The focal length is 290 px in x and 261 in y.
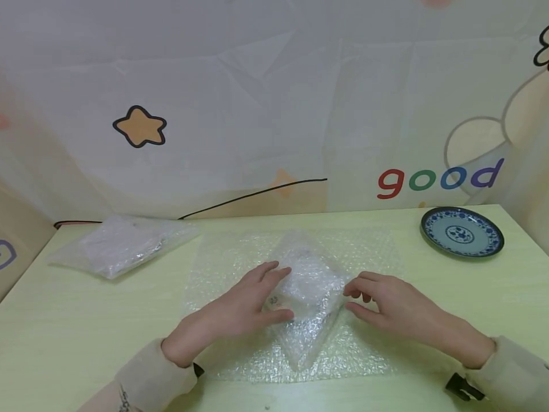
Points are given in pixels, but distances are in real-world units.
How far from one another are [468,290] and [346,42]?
483mm

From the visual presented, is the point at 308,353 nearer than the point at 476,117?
Yes

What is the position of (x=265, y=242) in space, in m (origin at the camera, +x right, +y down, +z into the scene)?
(-0.018, 0.084, 0.599)

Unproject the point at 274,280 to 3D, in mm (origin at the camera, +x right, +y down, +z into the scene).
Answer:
(1, 123, 436)

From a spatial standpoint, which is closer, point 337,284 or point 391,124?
point 337,284

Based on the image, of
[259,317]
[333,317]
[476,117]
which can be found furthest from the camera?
[476,117]

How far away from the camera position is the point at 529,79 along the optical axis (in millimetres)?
479

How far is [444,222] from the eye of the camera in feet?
1.997

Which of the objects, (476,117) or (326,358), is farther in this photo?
(476,117)

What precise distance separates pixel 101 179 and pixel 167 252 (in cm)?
20.3

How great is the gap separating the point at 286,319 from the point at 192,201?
342 millimetres

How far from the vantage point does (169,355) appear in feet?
1.095

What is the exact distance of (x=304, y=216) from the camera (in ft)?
2.195

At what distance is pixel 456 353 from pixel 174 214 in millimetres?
570

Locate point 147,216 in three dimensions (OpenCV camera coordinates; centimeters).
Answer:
(-28.5, 2.8, 67.1)

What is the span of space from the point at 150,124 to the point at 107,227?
263mm

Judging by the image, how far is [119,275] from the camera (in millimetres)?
547

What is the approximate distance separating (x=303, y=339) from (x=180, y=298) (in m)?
0.225

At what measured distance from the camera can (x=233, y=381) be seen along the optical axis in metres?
0.409

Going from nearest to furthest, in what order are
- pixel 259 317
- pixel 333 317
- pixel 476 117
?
pixel 259 317
pixel 333 317
pixel 476 117

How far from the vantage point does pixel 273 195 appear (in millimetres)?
635

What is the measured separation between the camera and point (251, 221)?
0.657 m

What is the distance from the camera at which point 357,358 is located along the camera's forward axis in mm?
416
